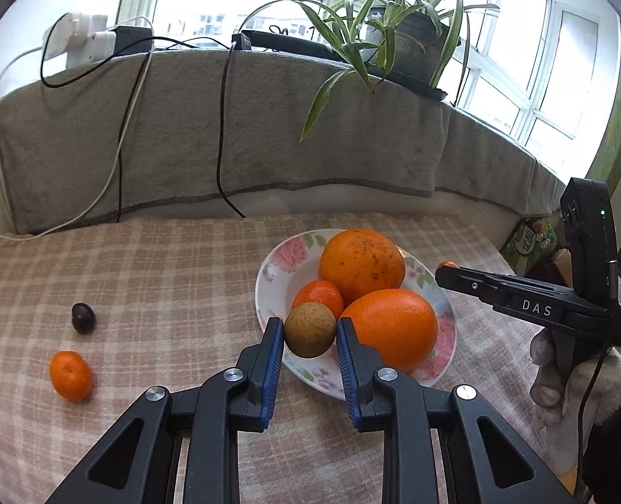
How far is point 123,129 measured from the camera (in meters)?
0.205

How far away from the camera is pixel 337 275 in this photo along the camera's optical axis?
207 mm

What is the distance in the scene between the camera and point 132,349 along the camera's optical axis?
0.160 meters

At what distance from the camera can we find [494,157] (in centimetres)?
39.8

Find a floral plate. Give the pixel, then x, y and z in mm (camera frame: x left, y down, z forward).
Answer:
(273, 273), at (31, 18, 215)

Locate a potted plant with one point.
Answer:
(400, 40)

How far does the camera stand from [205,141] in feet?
0.839

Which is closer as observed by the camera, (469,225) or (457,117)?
(457,117)

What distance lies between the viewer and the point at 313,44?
0.310 m

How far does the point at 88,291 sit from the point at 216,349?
0.475ft

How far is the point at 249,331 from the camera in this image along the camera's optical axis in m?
0.201

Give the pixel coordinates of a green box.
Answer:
[530,243]

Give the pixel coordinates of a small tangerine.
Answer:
(320, 296)

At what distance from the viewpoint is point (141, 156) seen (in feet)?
0.775

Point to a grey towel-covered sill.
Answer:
(231, 137)

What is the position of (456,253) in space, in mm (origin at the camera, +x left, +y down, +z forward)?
(-224, 1, 359)

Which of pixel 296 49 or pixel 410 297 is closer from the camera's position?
pixel 410 297

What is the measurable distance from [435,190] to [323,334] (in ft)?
1.306

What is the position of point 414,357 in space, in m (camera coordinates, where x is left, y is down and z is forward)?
(-0.069, 0.070, 0.155)

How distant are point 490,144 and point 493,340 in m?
0.360

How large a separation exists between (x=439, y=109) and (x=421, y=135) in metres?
0.054

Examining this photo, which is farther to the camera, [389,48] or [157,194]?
[157,194]

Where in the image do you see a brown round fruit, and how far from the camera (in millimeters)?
(309, 330), 109 millimeters
